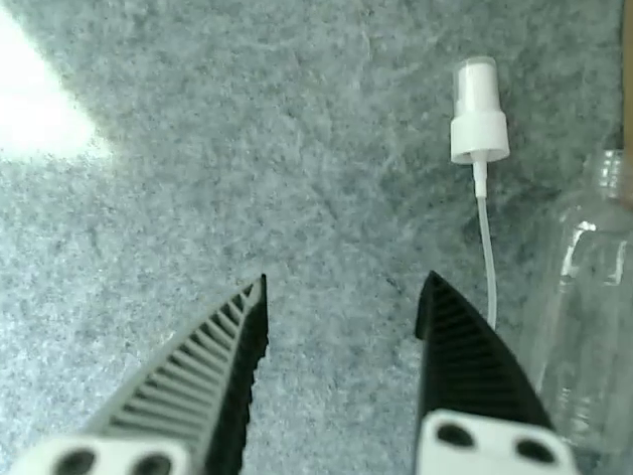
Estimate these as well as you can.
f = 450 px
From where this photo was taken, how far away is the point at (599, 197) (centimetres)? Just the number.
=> 19.1
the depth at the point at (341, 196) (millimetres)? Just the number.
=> 216
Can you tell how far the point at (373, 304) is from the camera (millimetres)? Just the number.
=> 212
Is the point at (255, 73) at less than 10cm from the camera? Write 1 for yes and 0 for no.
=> 0
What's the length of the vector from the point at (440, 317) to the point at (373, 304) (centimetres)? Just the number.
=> 9.9
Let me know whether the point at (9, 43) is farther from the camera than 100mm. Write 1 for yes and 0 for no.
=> 1
